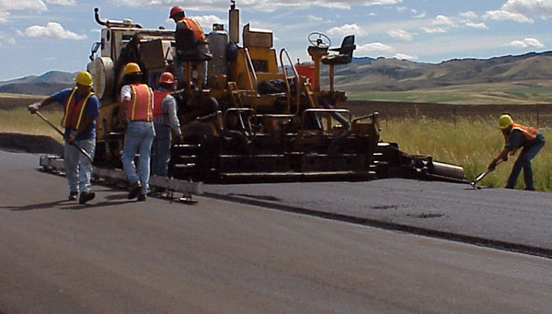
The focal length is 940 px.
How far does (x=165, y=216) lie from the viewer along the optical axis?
11023mm

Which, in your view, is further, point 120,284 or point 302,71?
point 302,71

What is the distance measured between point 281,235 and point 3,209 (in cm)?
386

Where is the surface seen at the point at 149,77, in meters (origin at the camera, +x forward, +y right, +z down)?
(16.81, -2.25, -1.41)

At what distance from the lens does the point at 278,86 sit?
16969mm

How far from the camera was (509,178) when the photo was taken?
617 inches

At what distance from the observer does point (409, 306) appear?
657cm

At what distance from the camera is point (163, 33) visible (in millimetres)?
18047

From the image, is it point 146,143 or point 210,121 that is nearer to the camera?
point 146,143

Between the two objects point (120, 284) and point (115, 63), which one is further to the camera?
point (115, 63)

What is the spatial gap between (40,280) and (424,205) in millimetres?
6057

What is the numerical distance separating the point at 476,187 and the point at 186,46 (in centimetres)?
519

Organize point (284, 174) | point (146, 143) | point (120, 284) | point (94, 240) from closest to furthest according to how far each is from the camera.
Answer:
point (120, 284) → point (94, 240) → point (146, 143) → point (284, 174)

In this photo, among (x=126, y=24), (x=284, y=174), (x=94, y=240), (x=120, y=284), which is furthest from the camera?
(x=126, y=24)

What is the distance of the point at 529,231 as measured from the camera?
9867 millimetres

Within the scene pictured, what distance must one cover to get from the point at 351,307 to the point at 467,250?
265 centimetres

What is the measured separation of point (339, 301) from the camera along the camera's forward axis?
6.69 m

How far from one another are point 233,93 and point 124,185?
2886 millimetres

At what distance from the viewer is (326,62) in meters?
17.6

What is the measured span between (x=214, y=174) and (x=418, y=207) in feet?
14.3

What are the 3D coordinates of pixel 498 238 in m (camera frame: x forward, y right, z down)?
(9.35, 2.20, 0.81)

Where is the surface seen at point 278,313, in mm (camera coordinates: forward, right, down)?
(6344, 15, 1052)

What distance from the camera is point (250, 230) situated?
995 centimetres
